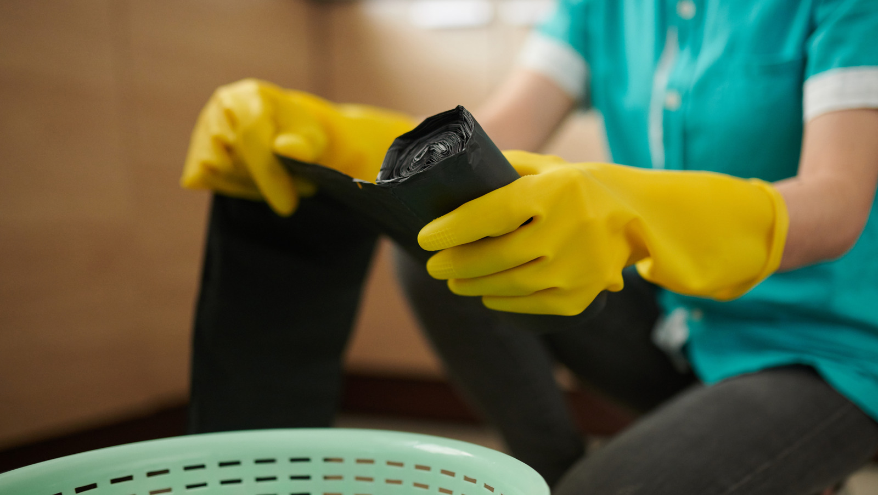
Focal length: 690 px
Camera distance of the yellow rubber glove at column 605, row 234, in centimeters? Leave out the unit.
45.4
